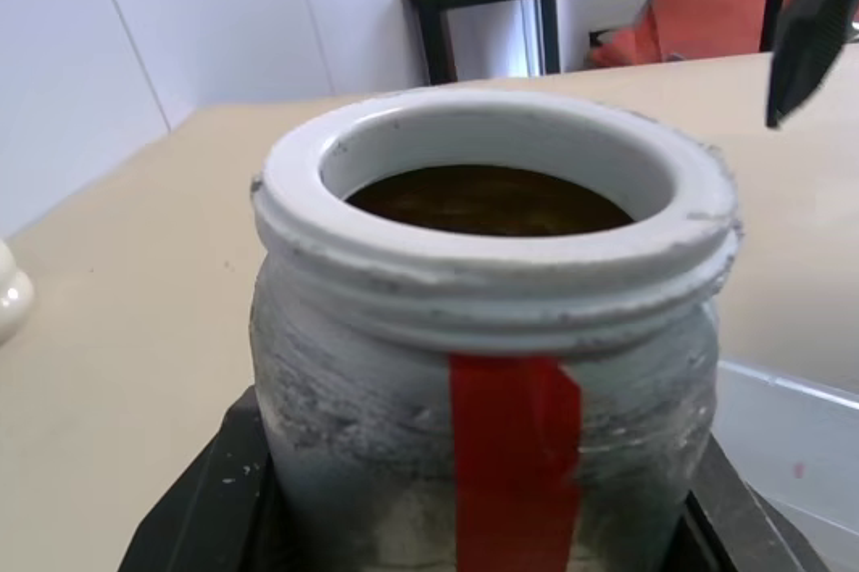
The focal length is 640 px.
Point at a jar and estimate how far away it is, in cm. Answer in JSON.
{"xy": [492, 448], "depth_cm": 5.3}
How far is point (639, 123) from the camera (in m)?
0.063
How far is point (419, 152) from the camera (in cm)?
6.8
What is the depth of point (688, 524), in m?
0.063
